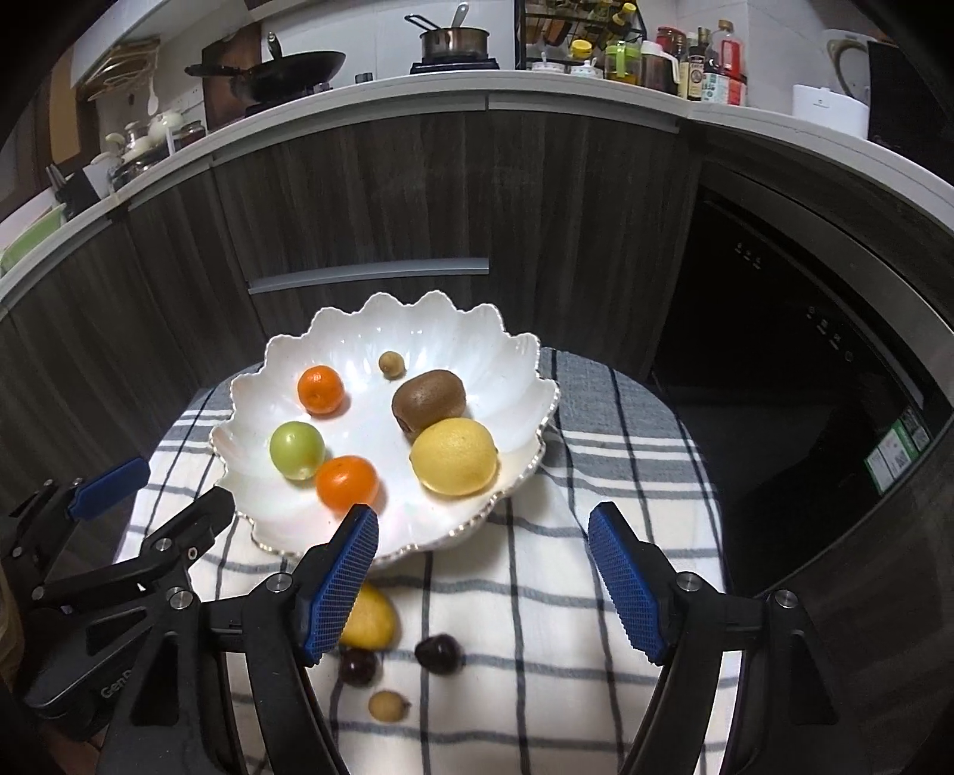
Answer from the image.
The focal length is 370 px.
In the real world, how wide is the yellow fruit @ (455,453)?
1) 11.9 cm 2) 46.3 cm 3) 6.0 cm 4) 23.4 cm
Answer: 3)
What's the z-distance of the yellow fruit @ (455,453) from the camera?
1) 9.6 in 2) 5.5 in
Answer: 1)
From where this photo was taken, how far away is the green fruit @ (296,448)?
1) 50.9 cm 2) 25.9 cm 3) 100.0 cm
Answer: 2)
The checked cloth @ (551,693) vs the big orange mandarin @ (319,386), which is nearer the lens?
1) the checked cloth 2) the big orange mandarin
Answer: 1)
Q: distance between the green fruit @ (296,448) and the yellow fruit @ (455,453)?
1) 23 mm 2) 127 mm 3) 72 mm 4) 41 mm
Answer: 2)
